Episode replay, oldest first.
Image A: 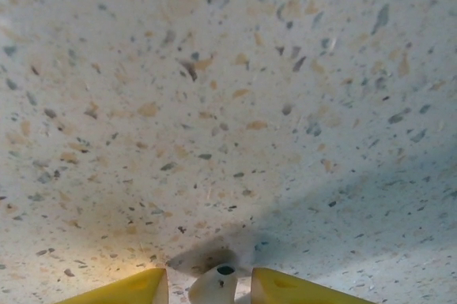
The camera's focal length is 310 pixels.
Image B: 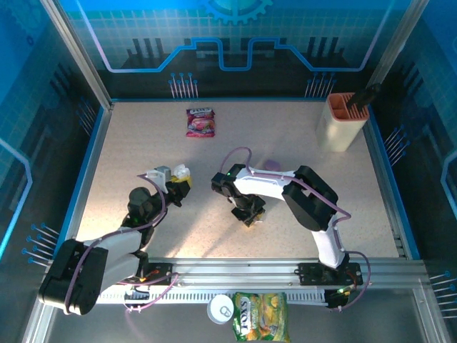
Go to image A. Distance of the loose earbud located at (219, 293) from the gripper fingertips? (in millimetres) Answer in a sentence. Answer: I'd put it at 5 millimetres.
